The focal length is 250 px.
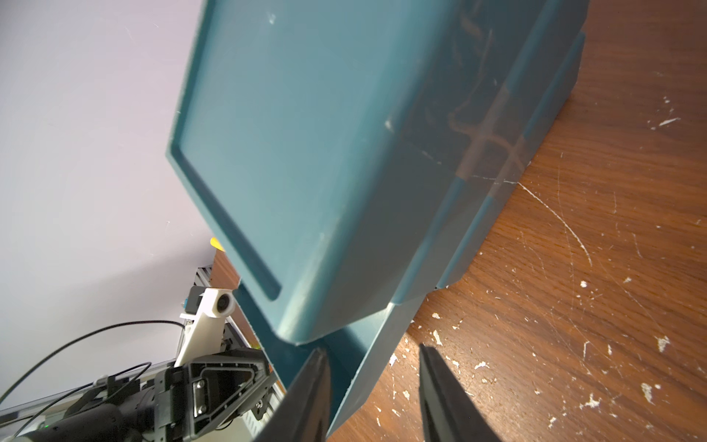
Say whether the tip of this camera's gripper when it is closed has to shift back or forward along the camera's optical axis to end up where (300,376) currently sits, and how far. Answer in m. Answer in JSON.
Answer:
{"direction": "back", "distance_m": 0.022}

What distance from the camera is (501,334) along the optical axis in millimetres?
244

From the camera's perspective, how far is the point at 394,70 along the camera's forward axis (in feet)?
0.216

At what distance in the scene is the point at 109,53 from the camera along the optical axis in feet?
1.415

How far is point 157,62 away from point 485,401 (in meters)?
0.724

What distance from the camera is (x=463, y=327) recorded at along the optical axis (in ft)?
0.869

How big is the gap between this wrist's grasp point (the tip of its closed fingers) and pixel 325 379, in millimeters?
18

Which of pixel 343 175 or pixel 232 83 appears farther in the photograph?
pixel 232 83

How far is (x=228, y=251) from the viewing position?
0.354ft

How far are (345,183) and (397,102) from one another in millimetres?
25

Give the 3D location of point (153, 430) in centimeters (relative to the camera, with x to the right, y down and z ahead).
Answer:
(-21.4, 20.0, 25.4)

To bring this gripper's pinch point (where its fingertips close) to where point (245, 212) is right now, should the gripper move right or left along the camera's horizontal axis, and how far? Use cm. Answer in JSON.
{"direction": "left", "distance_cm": 5.2}

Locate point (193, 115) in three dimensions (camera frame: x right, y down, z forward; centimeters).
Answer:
(-11.1, -6.6, 16.4)

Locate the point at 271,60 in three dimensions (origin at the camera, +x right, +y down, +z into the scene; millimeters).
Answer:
(-39, -66, 109)

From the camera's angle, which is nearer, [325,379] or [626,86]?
[325,379]

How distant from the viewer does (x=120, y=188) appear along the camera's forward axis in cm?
50.9

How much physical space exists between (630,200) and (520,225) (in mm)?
78

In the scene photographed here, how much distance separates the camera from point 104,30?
418 mm

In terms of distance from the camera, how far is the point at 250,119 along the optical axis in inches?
4.57

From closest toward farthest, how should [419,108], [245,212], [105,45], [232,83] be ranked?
1. [419,108]
2. [245,212]
3. [232,83]
4. [105,45]

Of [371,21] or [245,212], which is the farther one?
[245,212]

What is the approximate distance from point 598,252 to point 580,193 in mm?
50

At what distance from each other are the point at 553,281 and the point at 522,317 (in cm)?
4.2

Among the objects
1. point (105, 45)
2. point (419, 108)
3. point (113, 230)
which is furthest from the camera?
point (113, 230)

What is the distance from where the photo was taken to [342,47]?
0.079 meters

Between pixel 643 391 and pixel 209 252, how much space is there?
0.813 metres

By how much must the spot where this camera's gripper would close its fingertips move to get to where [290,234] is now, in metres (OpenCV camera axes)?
(-0.026, -0.046, -0.007)
